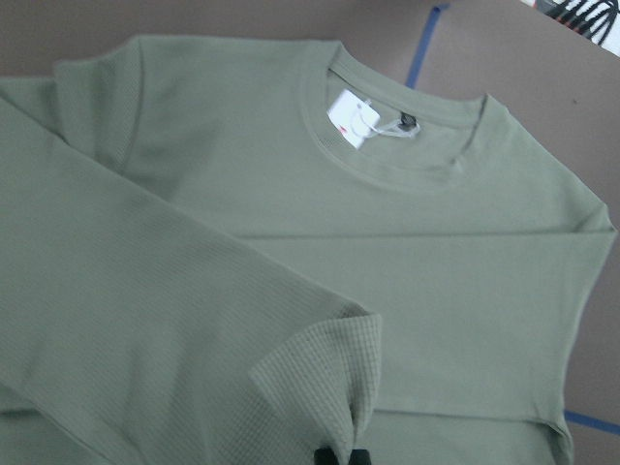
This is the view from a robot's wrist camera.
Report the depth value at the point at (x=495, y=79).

about 441 mm

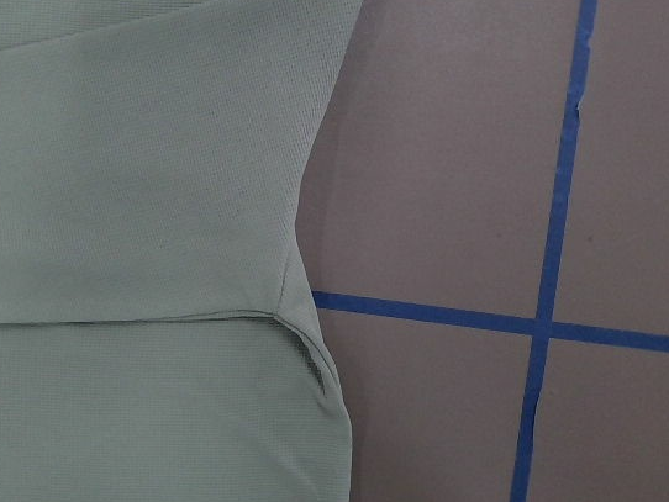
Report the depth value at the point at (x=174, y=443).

about 337 mm

